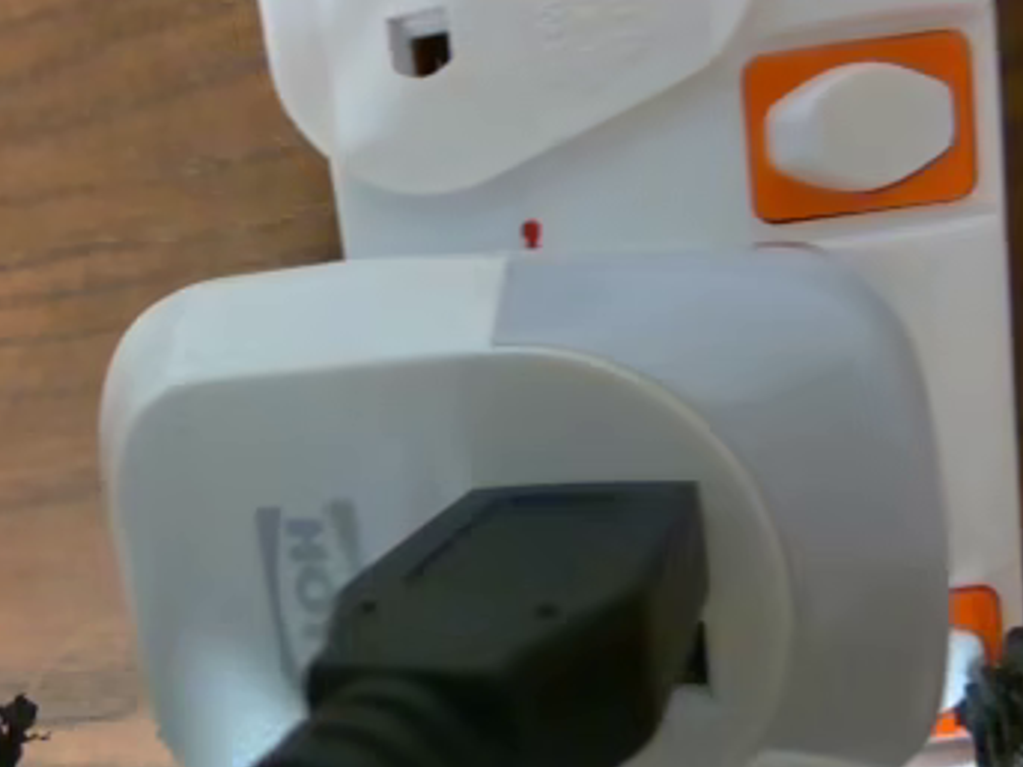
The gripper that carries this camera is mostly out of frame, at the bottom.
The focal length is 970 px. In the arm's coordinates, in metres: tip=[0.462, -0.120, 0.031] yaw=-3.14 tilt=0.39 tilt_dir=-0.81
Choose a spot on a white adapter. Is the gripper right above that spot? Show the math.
White adapter: pixel (341, 392)
Spot straight below the gripper: (541, 606)
Error right in the picture ≈ -0.003 m
Error up in the picture ≈ 0.038 m
Picture right, in the arm's axes = (cos(yaw), sin(yaw)) = (cos(-3.14), sin(-3.14)) = (-1.000, -0.002)
Picture up, in the arm's axes = (-sin(yaw), cos(yaw)) = (0.002, -1.000)
Move = error right * picture right + error up * picture up = -0.003 * (-1.000, -0.002) + 0.038 * (0.002, -1.000) = (0.003, -0.038) m
Goal = tip + move = (0.462, -0.120) + (0.003, -0.038) = (0.465, -0.158) m
Distance to move = sqrt(0.003^2 + (-0.038)^2) = 0.038 m
Lined up (within 0.02 m)? 0.038 >= 0.02, so no
